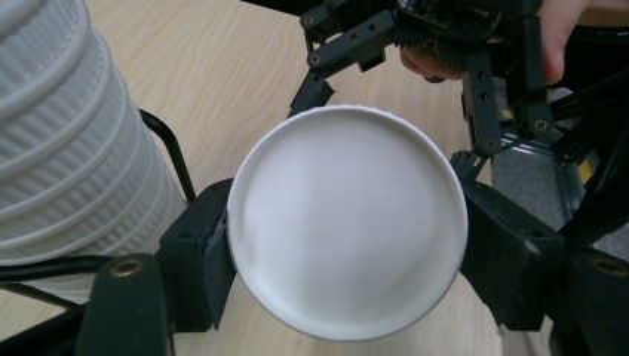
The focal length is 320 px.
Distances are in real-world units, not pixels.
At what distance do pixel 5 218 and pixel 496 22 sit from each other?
0.647 feet

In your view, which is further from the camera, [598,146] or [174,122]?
[598,146]

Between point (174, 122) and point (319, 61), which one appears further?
point (174, 122)

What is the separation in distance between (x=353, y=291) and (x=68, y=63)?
0.095 meters

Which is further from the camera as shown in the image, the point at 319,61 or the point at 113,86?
the point at 319,61

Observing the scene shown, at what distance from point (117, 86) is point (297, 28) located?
1.241 feet

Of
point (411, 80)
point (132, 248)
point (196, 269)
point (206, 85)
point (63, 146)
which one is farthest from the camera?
point (411, 80)

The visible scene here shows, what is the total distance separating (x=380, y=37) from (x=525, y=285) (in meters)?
0.136

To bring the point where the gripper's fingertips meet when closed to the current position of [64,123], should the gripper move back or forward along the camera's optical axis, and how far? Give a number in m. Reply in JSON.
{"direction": "back", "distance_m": 0.024}

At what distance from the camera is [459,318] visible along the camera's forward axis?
251 millimetres

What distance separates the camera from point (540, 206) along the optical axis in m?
1.152

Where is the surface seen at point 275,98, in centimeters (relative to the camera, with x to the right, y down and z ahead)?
(-4.4, -8.9, 35.9)

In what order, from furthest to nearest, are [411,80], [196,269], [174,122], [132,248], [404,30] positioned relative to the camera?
[411,80]
[174,122]
[404,30]
[132,248]
[196,269]

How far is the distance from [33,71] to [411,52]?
0.570ft

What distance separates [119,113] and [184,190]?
102 millimetres

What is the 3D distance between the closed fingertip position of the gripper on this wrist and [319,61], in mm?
88

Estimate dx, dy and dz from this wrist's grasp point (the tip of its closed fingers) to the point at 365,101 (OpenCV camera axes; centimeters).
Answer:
(5.0, -9.7, 26.3)

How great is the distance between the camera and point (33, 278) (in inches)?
4.40

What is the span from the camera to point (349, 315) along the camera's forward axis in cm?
8.4

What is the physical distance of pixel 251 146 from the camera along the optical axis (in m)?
0.317

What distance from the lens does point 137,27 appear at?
0.393 meters

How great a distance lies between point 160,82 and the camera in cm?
34.9

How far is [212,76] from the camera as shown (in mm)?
366

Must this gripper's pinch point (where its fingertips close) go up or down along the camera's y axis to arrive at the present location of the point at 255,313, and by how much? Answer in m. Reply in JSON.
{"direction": "down", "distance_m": 0.091}

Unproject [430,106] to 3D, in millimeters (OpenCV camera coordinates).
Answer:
(141, -88, 391)

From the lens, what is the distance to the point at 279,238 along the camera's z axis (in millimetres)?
84

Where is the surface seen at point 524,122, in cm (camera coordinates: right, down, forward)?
(9.7, -2.6, 14.8)
